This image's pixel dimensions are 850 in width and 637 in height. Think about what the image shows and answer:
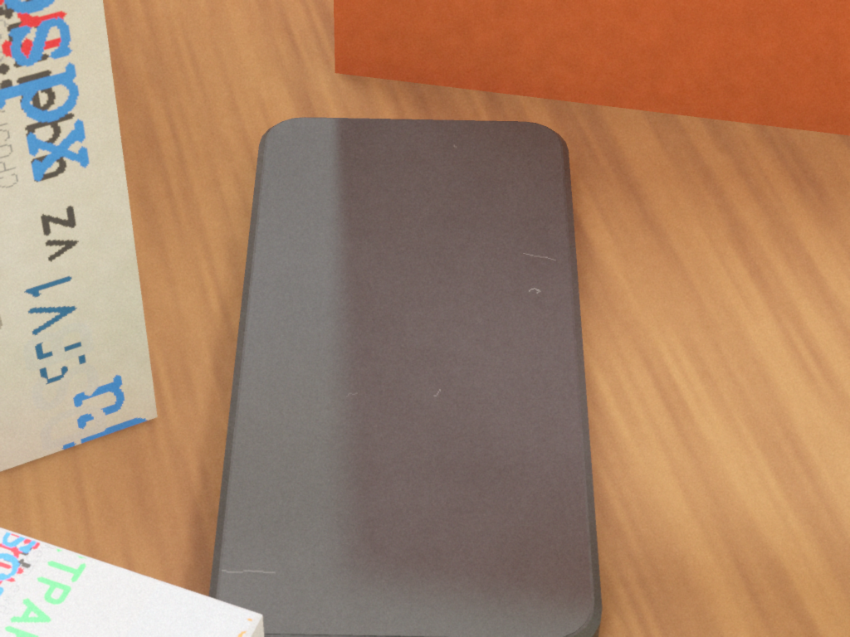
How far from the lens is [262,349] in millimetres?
360

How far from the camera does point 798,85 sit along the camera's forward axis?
416 millimetres

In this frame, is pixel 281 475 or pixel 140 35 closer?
pixel 281 475

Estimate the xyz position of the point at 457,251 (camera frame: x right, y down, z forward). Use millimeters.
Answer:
(7, -14, 381)

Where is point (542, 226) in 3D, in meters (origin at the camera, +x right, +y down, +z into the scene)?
(0.025, -0.020, 0.387)

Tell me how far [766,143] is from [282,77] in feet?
0.379

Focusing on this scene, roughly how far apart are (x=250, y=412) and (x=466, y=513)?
4.8cm

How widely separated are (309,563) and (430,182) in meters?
0.106

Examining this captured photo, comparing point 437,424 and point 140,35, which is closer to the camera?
point 437,424

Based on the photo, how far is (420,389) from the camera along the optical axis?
35.4 cm

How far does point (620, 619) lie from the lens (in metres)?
0.327

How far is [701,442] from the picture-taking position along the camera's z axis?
0.356m

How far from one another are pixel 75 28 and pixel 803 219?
0.182 metres

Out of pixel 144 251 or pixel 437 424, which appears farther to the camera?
pixel 144 251

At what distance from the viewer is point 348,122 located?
0.410m

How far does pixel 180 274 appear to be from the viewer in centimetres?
38.7

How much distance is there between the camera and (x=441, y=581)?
0.322 metres
